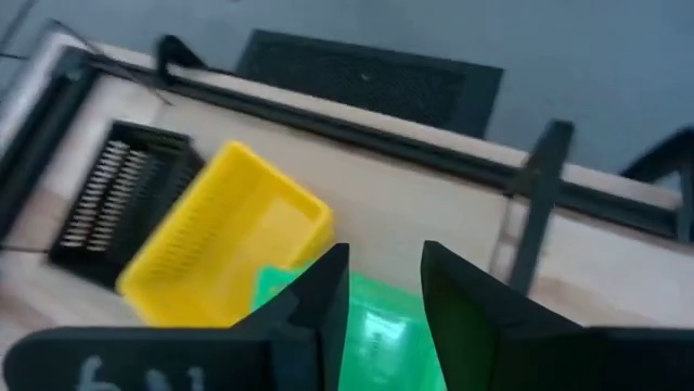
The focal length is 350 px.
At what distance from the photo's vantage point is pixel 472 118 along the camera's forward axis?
0.651m

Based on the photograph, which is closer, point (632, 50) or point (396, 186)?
point (396, 186)

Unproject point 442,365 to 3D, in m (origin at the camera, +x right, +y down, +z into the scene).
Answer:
(0.022, 0.041, 0.085)

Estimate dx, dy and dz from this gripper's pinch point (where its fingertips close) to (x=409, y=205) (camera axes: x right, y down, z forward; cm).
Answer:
(4.2, -1.0, 21.8)

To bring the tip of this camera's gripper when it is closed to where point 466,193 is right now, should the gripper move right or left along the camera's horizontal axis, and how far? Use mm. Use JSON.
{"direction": "right", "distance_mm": 93}

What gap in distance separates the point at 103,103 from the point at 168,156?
22.5cm

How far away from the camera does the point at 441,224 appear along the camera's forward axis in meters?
0.313

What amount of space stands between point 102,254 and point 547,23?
4.477 ft

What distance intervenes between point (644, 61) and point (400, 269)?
1235 millimetres

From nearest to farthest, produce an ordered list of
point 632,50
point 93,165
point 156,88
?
point 93,165, point 156,88, point 632,50

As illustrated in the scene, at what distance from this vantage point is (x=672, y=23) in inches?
42.39

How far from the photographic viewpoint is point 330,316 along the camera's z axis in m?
0.063

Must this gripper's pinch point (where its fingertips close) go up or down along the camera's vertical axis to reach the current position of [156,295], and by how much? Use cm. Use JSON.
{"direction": "down", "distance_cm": 6.6}

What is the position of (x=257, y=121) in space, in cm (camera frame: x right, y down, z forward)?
(-11.4, -9.1, 41.6)

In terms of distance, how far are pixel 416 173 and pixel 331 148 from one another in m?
0.097

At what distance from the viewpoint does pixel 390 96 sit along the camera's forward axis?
706 mm

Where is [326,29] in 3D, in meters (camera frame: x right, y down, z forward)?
(-0.106, -0.669, 1.394)

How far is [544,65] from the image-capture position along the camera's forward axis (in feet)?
3.642

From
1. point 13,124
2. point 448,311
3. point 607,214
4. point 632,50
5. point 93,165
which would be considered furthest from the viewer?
point 632,50

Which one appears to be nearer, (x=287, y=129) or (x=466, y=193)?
(x=466, y=193)

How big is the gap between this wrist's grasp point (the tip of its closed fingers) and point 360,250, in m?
0.215

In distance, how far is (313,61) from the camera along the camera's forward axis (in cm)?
78.0

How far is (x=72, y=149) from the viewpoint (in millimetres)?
510

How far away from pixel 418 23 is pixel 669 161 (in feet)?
3.787

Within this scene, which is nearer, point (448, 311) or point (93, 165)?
point (448, 311)

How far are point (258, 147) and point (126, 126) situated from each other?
0.136 metres

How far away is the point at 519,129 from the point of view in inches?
42.39
